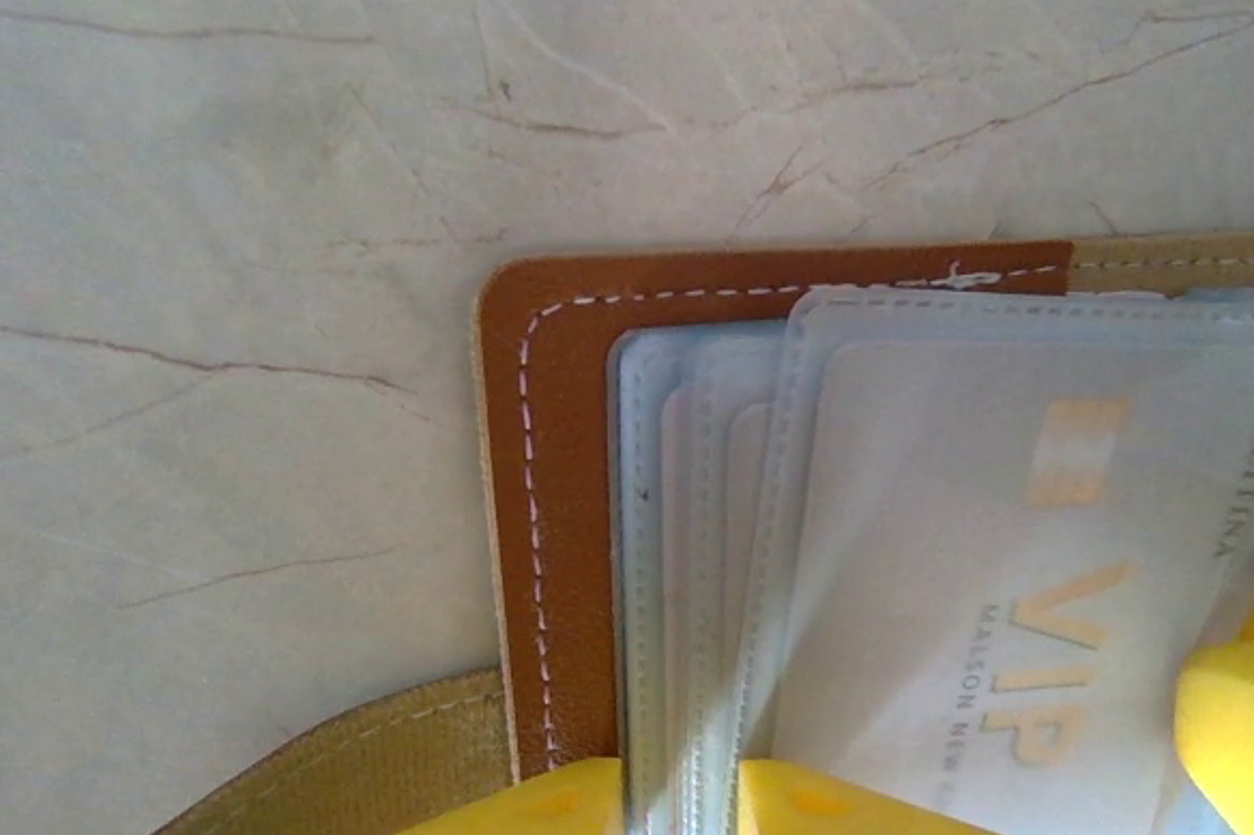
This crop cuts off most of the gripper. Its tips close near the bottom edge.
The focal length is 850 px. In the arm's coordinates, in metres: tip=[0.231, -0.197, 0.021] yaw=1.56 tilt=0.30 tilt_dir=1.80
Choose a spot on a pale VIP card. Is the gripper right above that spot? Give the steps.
Pale VIP card: at (1033, 514)
Spot straight below the gripper: (682, 802)
Offset right in the picture ≈ 0.033 m
Offset up in the picture ≈ 0.033 m
Picture right, in the arm's axes = (cos(yaw), sin(yaw)) = (cos(1.56), sin(1.56)) = (0.011, 1.000)
Picture up, in the arm's axes = (-sin(yaw), cos(yaw)) = (-1.000, 0.011)
Move = offset right * picture right + offset up * picture up = 0.033 * (0.011, 1.000) + 0.033 * (-1.000, 0.011) = (-0.033, 0.033) m
Goal = tip + move = (0.231, -0.197) + (-0.033, 0.033) = (0.198, -0.164) m
Length of the move = sqrt((-0.033)^2 + 0.033^2) = 0.047 m
Lined up (within 0.02 m)? 0.047 >= 0.02, so no
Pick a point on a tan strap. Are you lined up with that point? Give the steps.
Tan strap: at (421, 750)
Spot straight below the gripper: (682, 802)
Offset right in the picture ≈ -0.026 m
Offset up in the picture ≈ 0.011 m
Picture right, in the arm's axes = (cos(yaw), sin(yaw)) = (cos(1.56), sin(1.56)) = (0.011, 1.000)
Picture up, in the arm's axes = (-sin(yaw), cos(yaw)) = (-1.000, 0.011)
Move = offset right * picture right + offset up * picture up = -0.026 * (0.011, 1.000) + 0.011 * (-1.000, 0.011) = (-0.011, -0.026) m
Goal = tip + move = (0.231, -0.197) + (-0.011, -0.026) = (0.220, -0.223) m
Length of the move = sqrt((-0.011)^2 + (-0.026)^2) = 0.028 m
Lined up (within 0.02 m)? 0.028 >= 0.02, so no
